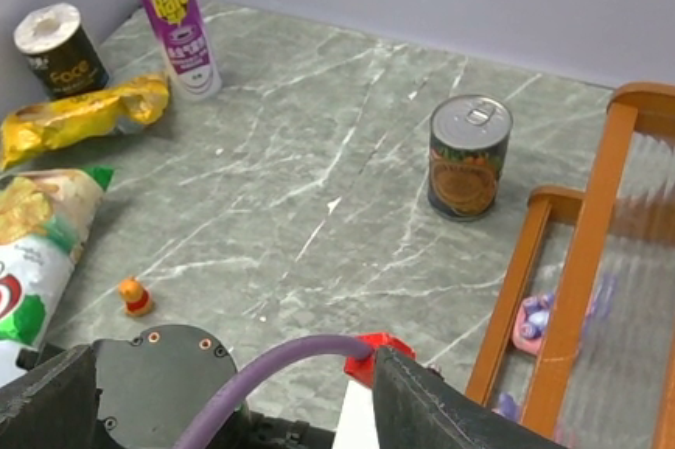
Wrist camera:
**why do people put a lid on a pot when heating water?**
It traps heat so the water boils sooner.

**How wide is the can at pixel (468, 154), so I know how far to open the claw? Give it in centimeters. Digits only.**
7

**Check the length of the can at pixel (468, 154). Give it in centimeters. Digits only.**
12

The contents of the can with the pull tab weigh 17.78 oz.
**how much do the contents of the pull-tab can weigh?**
The contents weigh 17.78 oz.

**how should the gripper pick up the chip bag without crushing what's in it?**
pinch the sealed edge gently

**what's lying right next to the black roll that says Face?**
a shiny yellow packet

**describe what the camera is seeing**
A robot gripper is over a grey marble-look surface with snack packets, a metal-topped can, a purple bottle, a small orange figure and a wooden frame with clear ribbed panels.

